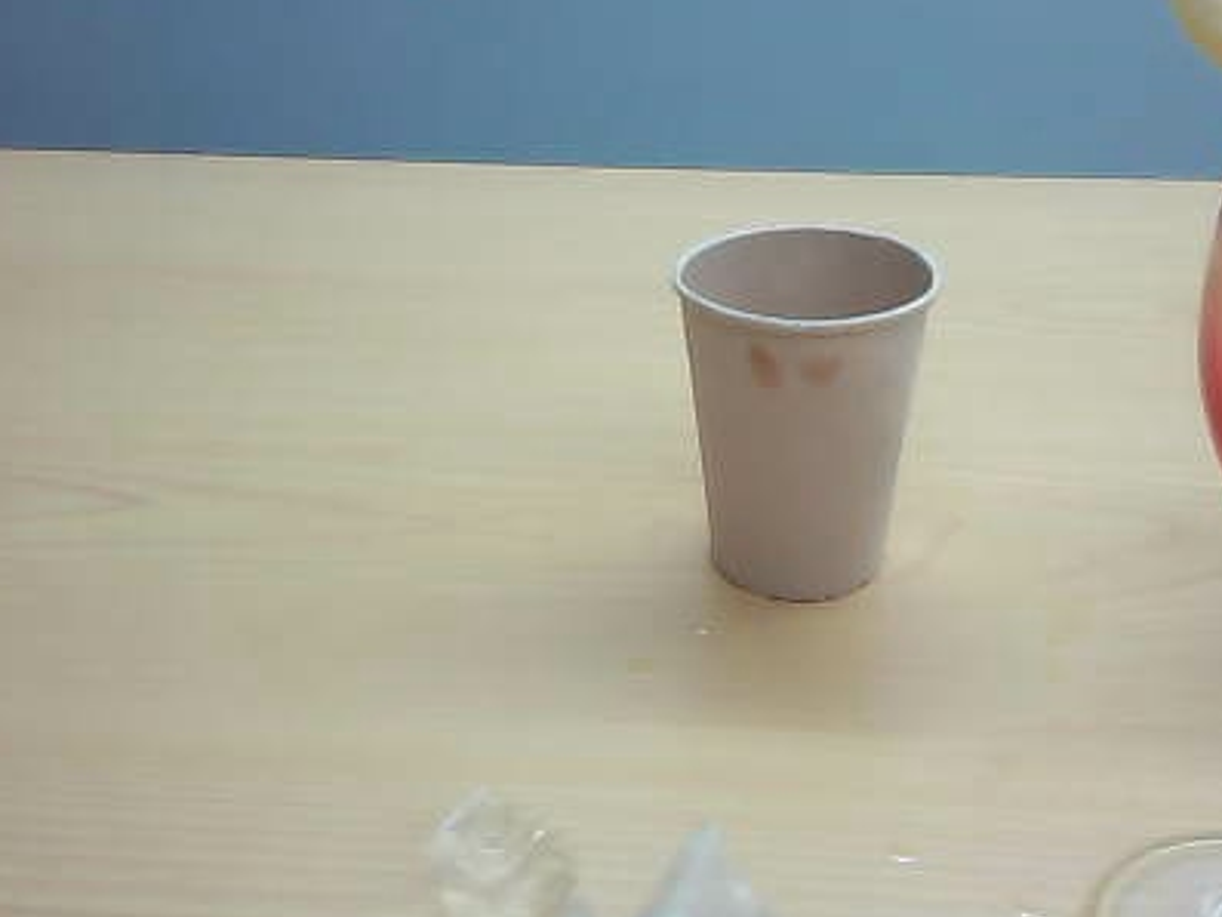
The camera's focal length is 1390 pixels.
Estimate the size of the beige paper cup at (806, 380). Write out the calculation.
True span ≈ 11.2 cm
Endpoints: (806, 226), (806, 598)
Span in the image = 598 - 226 = 372 px
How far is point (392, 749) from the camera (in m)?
0.353
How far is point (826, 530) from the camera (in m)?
0.398
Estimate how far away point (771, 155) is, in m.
0.813
